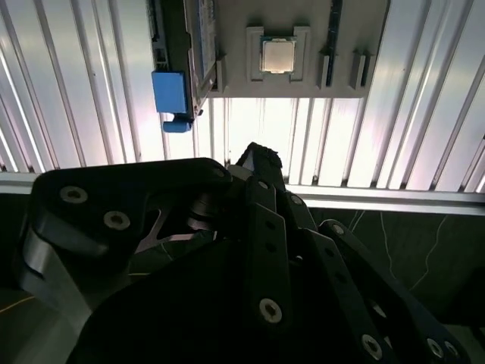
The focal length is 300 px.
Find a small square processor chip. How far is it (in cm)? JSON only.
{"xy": [277, 55], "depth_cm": 31.0}
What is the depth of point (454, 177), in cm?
39.8
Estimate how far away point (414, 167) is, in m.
0.391
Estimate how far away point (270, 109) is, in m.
0.362
